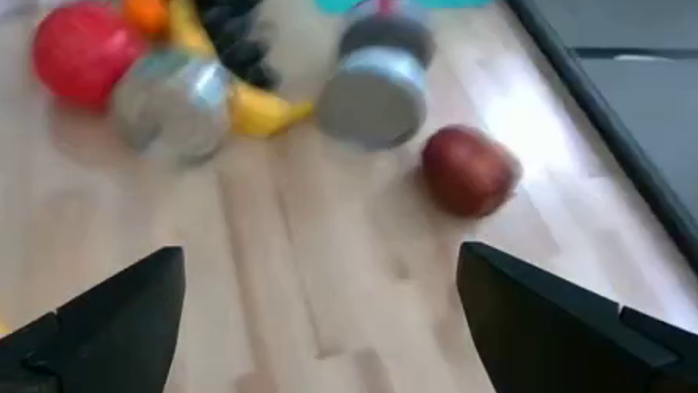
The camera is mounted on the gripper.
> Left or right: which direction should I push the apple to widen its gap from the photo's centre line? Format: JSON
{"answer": "right"}
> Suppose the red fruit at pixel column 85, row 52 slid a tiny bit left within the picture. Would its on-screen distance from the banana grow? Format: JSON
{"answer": "yes"}
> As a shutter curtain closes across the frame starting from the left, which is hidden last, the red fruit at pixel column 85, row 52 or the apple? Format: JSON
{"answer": "the apple"}
